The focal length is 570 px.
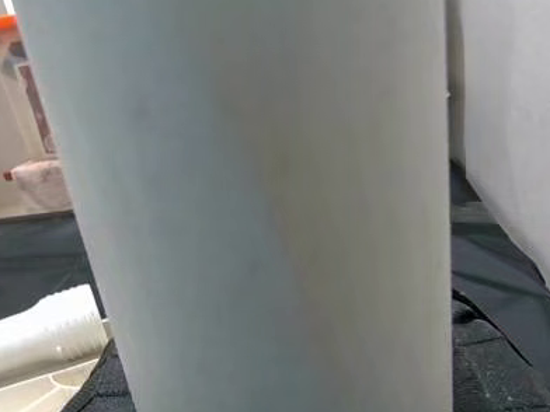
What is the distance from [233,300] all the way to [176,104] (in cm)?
1.9

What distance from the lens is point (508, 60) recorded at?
48.7 cm

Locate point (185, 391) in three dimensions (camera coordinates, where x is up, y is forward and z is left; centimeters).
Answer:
(-1.8, 5.5, 0.9)

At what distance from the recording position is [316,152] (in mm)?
53

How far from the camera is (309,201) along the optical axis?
0.053 m

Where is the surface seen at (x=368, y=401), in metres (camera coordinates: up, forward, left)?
(-0.019, 0.054, -0.009)

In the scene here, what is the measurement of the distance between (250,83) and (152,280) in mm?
21

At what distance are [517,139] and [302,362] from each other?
1.594 ft

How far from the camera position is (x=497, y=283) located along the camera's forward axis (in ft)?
1.508

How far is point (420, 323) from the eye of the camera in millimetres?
56

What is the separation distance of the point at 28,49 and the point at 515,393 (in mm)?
65

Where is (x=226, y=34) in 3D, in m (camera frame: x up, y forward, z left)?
(0.014, 0.049, 0.004)

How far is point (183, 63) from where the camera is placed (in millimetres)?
51

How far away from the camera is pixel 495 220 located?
572 millimetres

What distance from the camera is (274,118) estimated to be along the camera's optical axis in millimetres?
51

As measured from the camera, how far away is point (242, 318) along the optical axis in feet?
0.173

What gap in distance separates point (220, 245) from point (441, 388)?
27 mm
